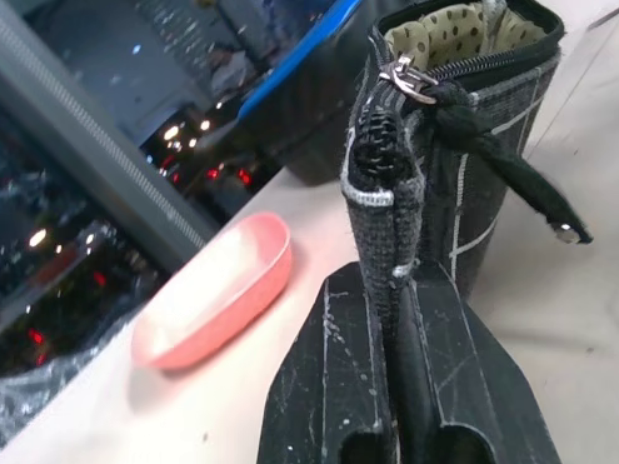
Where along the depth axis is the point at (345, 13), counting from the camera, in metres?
About 0.377 metres.
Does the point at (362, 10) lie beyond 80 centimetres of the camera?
No.
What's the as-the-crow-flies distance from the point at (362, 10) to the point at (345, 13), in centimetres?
About 1.2 centimetres.
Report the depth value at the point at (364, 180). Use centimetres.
About 7.1 centimetres.
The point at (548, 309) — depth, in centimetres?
About 18.5 centimetres.
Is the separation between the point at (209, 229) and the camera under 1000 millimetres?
Yes.
